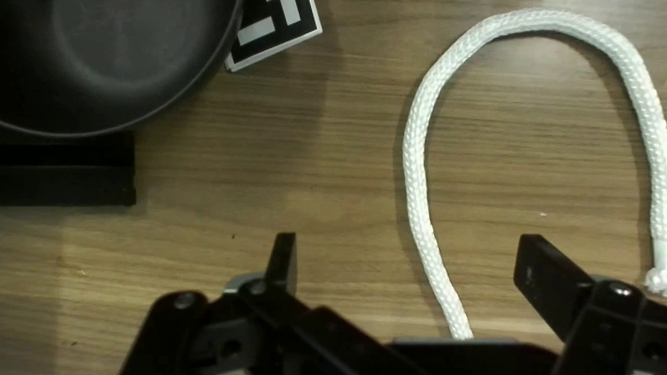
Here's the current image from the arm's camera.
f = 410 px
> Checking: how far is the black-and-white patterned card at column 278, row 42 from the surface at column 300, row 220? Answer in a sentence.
The black-and-white patterned card at column 278, row 42 and the surface at column 300, row 220 sit about 11.7 centimetres from each other.
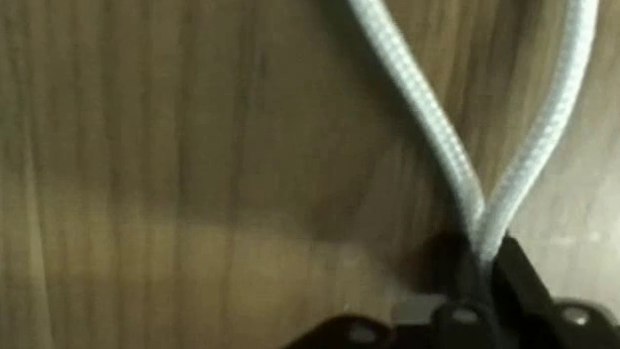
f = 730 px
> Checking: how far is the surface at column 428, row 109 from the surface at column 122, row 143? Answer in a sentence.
The surface at column 428, row 109 and the surface at column 122, row 143 sit about 6.6 centimetres from each other.
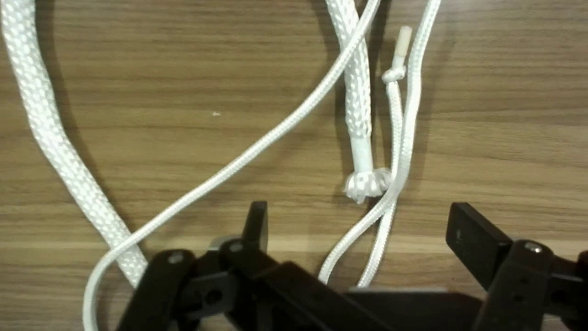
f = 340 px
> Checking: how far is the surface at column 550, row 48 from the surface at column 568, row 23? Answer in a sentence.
The surface at column 550, row 48 and the surface at column 568, row 23 sit about 1.7 centimetres from each other.
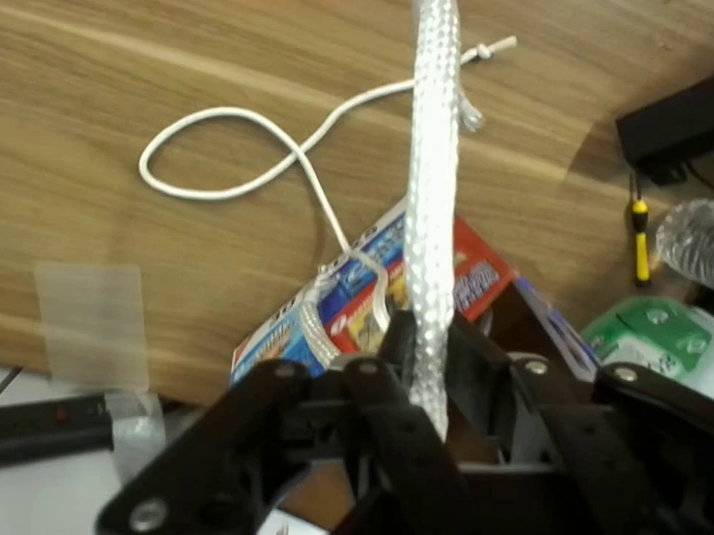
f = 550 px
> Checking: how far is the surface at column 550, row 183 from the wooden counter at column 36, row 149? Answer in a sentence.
The surface at column 550, row 183 and the wooden counter at column 36, row 149 sit about 43.4 centimetres from each other.
